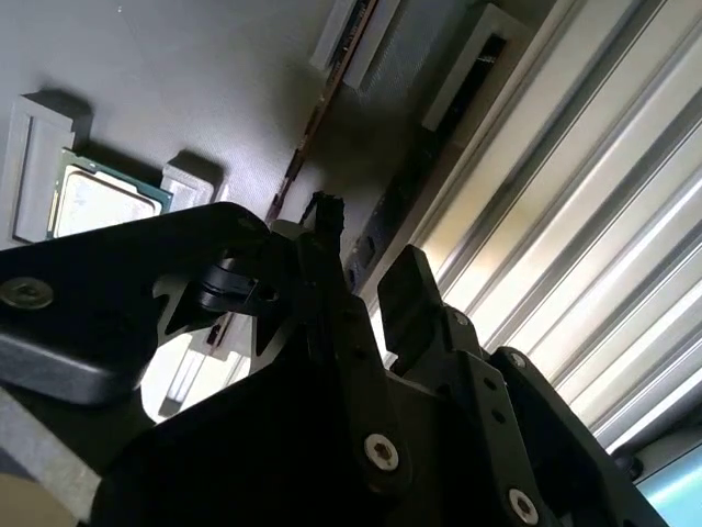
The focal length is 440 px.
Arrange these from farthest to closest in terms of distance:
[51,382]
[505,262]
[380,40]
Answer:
[505,262], [380,40], [51,382]

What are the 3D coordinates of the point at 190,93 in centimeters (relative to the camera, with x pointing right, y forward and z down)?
(-5.3, 14.2, -5.6)

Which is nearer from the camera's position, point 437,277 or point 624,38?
point 624,38

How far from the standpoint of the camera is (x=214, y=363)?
0.204 metres

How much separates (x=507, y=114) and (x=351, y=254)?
7.6 cm

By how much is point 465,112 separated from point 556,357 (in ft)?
0.440

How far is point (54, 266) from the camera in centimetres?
7.2

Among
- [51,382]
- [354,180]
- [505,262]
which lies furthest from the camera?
[505,262]

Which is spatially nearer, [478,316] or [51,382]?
[51,382]

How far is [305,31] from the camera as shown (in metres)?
0.134

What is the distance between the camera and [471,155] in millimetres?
160

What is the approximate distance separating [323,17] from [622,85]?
10.5 cm

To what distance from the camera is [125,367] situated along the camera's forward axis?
0.063m

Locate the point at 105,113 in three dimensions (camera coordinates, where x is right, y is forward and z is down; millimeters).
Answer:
(-82, 144, -50)

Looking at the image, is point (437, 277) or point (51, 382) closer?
point (51, 382)

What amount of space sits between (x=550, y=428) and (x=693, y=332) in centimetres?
15.6

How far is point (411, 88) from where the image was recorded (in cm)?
14.3

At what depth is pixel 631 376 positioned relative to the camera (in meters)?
0.209

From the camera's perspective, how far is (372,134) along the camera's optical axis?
0.490 ft

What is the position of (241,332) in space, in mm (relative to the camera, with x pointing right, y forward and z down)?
(-44, 176, 28)

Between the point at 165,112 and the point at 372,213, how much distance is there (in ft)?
0.261

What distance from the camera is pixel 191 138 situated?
0.489 ft

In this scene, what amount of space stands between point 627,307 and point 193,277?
0.186 m
